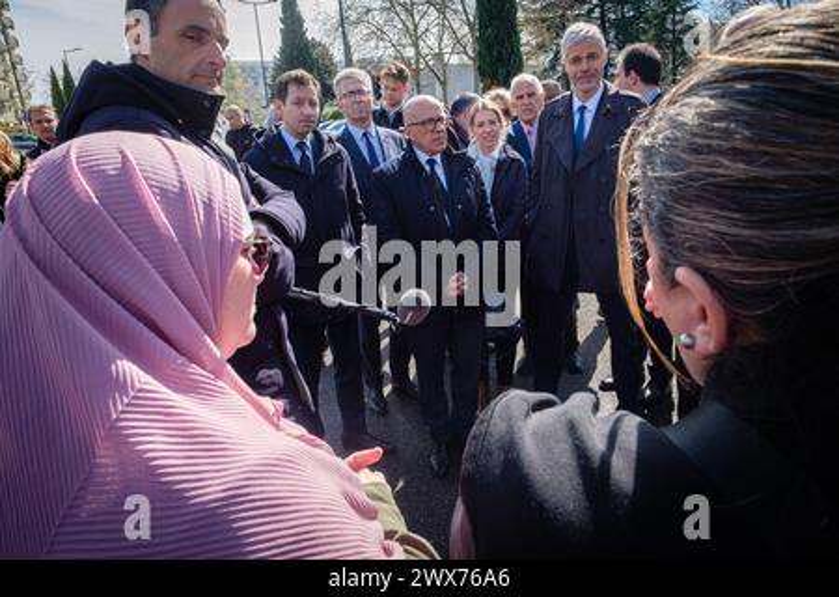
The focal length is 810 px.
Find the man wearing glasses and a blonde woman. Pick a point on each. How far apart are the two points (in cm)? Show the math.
Man wearing glasses: at (439, 215), depth ≈ 355.3 cm
Blonde woman: at (504, 208), depth ≈ 410.9 cm
Gap in the image plane ≈ 35.6 cm
Depth gap = 410.9 - 355.3 = 55.6 cm
Straight-line distance = sqrt(gap in the image plane^2 + depth gap^2) = sqrt(35.6^2 + 55.6^2) = 66.0 cm
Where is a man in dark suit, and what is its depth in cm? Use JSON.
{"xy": [578, 213], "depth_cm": 366.5}
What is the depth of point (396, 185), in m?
3.56
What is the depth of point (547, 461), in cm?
159.6
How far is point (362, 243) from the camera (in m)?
3.80
